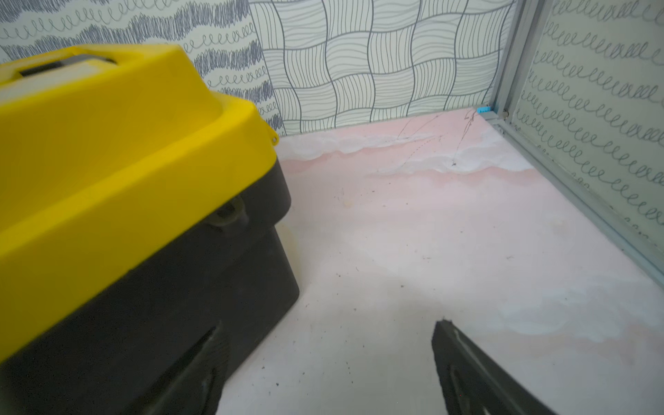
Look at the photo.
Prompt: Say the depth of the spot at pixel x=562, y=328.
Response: 160 mm.

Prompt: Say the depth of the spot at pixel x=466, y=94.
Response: 408 mm.

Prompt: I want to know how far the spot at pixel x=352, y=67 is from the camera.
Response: 387 mm.

